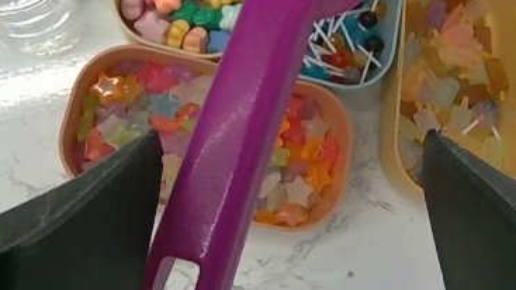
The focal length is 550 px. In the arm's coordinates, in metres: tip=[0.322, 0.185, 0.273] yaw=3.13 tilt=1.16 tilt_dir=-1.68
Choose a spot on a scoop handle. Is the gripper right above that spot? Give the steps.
Scoop handle: at (215, 164)
Going straight down, the gripper lands at: (209, 209)
Gap right in the image ≈ -0.020 m
Gap up in the image ≈ -0.002 m
Image right, in the arm's axes = (cos(yaw), sin(yaw)) = (cos(3.13), sin(3.13)) = (-1.000, 0.012)
Image up, in the arm's axes = (-sin(yaw), cos(yaw)) = (-0.012, -1.000)
Move = gap right × image right + gap up × image up = -0.020 × (-1.000, 0.012) + (-0.002) × (-0.012, -1.000) = (0.020, 0.002) m
New position = tip + move = (0.322, 0.185) + (0.020, 0.002) = (0.342, 0.187) m
Distance to move = √(0.020² + 0.002²) = 0.02010 m
Lined up (within 0.02 m)? 0.02010 ≥ 0.02, so no
